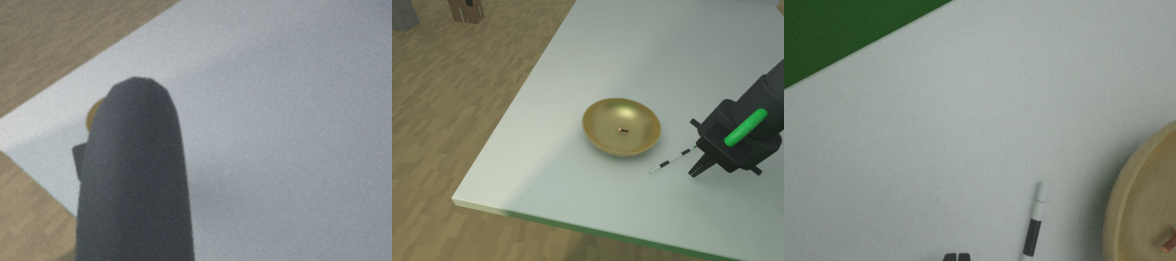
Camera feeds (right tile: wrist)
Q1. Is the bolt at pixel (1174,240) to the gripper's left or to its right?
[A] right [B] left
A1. [A]

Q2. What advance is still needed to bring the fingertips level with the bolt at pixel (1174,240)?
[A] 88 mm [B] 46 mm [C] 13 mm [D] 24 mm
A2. [B]

